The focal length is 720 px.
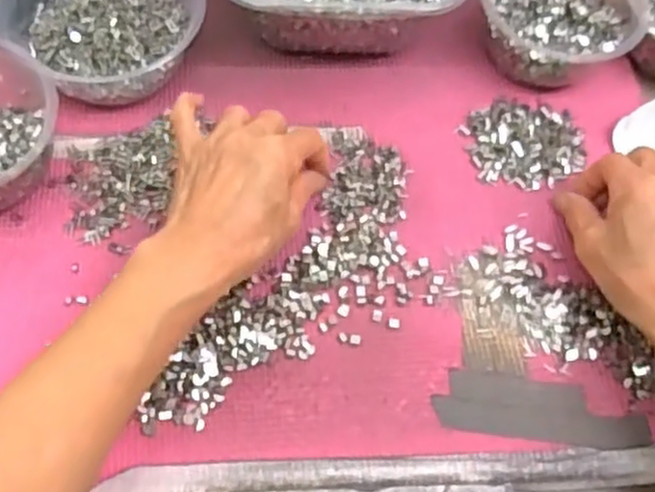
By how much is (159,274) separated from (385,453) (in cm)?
16.1

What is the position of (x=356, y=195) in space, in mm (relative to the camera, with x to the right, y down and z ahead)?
(19, -34, 473)

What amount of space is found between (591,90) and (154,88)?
31.9 centimetres

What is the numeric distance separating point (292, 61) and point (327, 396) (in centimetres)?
25.0

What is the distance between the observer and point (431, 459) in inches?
16.03

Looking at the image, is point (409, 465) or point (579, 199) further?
point (579, 199)

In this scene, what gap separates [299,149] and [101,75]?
6.18 inches

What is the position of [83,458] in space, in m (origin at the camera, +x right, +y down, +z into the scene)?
(-0.110, 0.095, 0.324)

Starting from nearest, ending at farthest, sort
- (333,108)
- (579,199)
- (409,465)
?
(409,465), (579,199), (333,108)

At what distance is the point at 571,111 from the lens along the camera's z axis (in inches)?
20.31

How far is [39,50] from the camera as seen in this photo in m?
0.47

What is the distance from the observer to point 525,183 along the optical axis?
486mm

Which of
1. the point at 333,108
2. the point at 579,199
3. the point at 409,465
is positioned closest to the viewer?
the point at 409,465

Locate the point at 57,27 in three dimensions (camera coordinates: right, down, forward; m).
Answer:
(-0.187, -0.151, 0.480)

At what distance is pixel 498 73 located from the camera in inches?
20.65

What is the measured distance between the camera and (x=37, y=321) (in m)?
0.42

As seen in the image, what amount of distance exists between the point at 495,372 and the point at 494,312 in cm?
3.7

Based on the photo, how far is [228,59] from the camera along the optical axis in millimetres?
521

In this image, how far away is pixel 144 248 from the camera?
0.37 metres

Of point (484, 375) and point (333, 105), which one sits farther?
point (333, 105)

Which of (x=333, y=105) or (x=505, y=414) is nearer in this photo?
(x=505, y=414)

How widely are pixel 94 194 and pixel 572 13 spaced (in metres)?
0.36

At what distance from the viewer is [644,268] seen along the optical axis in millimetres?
394
